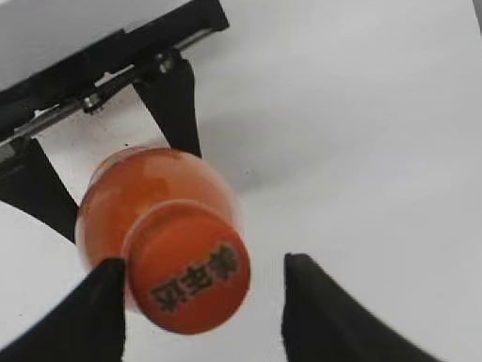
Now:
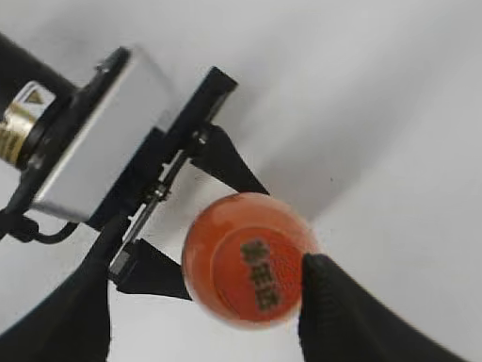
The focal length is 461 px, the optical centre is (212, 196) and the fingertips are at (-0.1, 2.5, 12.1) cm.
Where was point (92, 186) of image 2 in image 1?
[19, 52]
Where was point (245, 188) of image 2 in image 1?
[181, 144]
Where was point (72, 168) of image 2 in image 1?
[0, 16]
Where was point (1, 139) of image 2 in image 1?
out of view
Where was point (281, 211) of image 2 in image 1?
[224, 195]
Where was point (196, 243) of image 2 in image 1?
[112, 187]
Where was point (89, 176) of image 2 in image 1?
[21, 40]
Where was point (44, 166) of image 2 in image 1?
out of view
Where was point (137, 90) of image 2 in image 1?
out of view
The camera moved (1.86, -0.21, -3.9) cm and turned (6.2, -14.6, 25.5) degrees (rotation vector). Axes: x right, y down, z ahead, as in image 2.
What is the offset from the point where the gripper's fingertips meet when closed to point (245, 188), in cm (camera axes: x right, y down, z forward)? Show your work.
Same point in image 1: (181, 144)
Lens distortion: small
With the camera's turn undone = (181, 144) rotated by (-6.2, 14.6, -25.5) degrees = (287, 185)
Parallax in x = 287 - 245 = 42 px
Pixels from centre = 287 - 212 = 75 px
Depth = (focal length · move right - pixels from centre · move ahead) / parallax = (461 · 1.86 - 75 · (-3.9)) / 42 = (857.46 - (-292.5)) / 42 = 1149.96 / 42 = 27.4 cm
Right of the camera = (x - centre x) · depth / focal length = (245 - 212) · 27.4 / 461 = 2.0 cm
Down from the camera = (y - centre y) · depth / focal length = (188 - 196) · 27.4 / 461 = -0.5 cm
Offset = (right, down, depth) - fingertips = (2.0, -0.5, 27.4) - (-0.1, 2.5, 12.1) = (2.1, -3.0, 15.3) cm
Would closing now pinch that exact spot? no
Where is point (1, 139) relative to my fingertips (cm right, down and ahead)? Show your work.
Same point in image 1: out of view, so can't triangulate
Estimated depth ≈ 23.6 cm
Right of the camera = (x - centre x) · depth / focal length = (1 - 212) · 23.6 / 461 = -10.8 cm
Down from the camera = (y - centre y) · depth / focal length = (139 - 196) · 23.6 / 461 = -2.9 cm
Offset = (right, down, depth) - fingertips = (-10.8, -2.9, 23.6) - (-0.1, 2.5, 12.1) = (-10.7, -5.4, 11.5) cm
Would closing now pinch that exact spot? no
